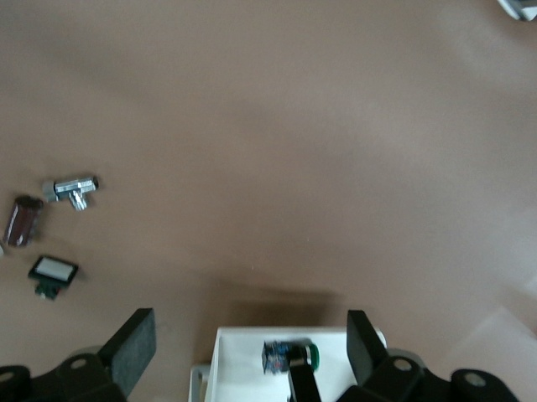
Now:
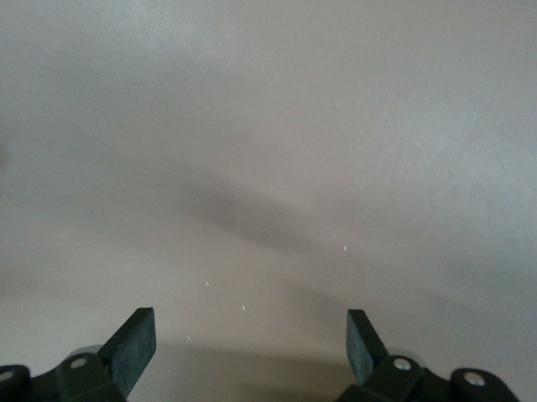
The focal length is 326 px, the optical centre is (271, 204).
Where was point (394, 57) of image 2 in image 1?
[343, 160]
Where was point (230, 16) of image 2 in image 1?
[271, 132]
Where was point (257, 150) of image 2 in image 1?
[273, 194]
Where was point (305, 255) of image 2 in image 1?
[288, 242]
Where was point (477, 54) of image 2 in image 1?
[376, 162]
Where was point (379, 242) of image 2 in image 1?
[323, 237]
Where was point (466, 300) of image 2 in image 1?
[355, 261]
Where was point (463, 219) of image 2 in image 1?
[359, 228]
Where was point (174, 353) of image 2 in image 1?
[208, 291]
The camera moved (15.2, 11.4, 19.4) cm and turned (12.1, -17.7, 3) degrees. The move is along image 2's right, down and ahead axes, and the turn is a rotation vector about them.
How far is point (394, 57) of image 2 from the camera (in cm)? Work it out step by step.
In image 1: (343, 160)
Lens distortion: small
With the camera's turn undone = (343, 160) rotated by (-12.1, 17.7, -3) degrees = (459, 221)
Shift in y = 221 - 57 = 164 px
Pixels from centre = 221 - 204 = 17 px
Depth = (focal length · move down - pixels from centre · move ahead) / shift = (326 · 11.4 - 17 · 19.4) / 164 = (3716.4 - 329.8) / 164 = 3386.6 / 164 = 20.6 cm
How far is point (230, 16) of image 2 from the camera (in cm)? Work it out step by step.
In image 1: (271, 132)
Lens distortion: small
With the camera's turn undone = (271, 132) rotated by (-12.1, 17.7, -3) degrees = (372, 198)
Shift in y = 198 - 16 = 182 px
Pixels from centre = 198 - 204 = -6 px
Depth = (focal length · move down - pixels from centre · move ahead) / shift = (326 · 11.4 - (-6) · 19.4) / 182 = (3716.4 - (-116.4)) / 182 = 3832.8 / 182 = 21.1 cm
